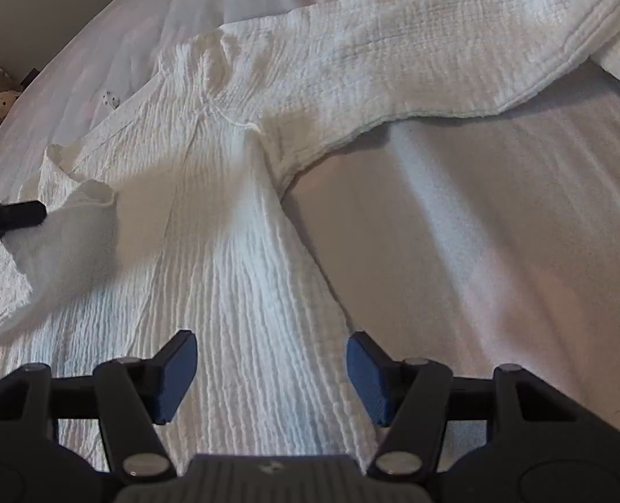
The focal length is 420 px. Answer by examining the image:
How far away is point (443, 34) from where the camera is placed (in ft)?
0.809

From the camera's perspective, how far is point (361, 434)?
0.161m

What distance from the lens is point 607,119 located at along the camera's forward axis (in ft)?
0.556

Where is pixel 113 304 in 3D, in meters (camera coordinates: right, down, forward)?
(-0.140, 0.039, 0.283)

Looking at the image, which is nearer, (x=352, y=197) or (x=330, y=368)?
(x=330, y=368)

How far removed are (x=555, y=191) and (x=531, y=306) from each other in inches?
2.21

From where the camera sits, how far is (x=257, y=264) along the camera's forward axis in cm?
22.5

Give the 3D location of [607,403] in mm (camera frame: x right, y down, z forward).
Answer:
(113, 57, 125)

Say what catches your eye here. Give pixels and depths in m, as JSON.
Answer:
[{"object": "sleeve", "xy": [74, 219], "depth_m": 0.302}]

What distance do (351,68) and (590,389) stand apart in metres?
0.237

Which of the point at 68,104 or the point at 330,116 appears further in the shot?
the point at 68,104

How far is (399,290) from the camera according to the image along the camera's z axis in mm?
192

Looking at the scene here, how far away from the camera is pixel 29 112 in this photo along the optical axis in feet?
2.628

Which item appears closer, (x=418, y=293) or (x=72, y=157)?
(x=418, y=293)

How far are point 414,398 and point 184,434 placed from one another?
0.163 meters

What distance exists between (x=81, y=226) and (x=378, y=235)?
23.9 cm

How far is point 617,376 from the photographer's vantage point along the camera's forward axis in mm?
127

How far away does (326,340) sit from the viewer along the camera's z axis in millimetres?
189
